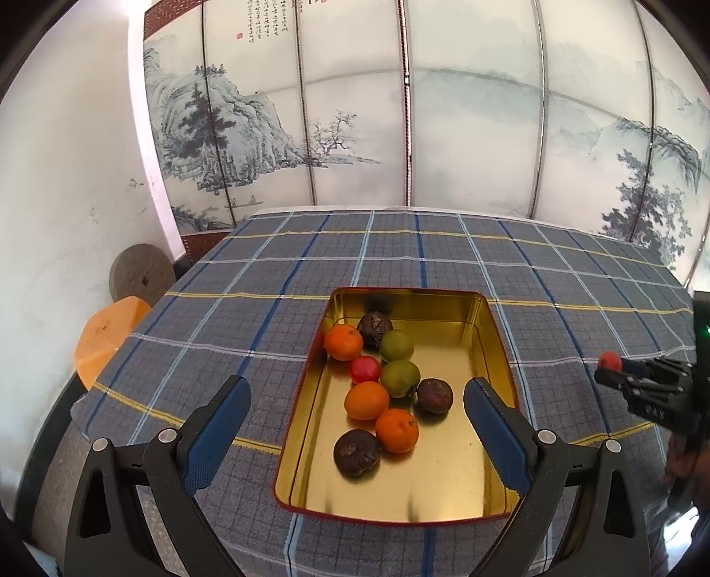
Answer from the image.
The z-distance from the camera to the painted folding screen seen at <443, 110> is 0.712 m.
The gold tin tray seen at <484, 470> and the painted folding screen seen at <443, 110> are 0.958 m apart.
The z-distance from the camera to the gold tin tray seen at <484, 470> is 0.180 m.
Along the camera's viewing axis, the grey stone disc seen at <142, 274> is 1.201 m out.
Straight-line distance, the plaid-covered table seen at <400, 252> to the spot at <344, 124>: 0.762 m.
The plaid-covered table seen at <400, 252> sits 0.462 m from the camera.
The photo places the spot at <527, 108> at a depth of 0.617 m.
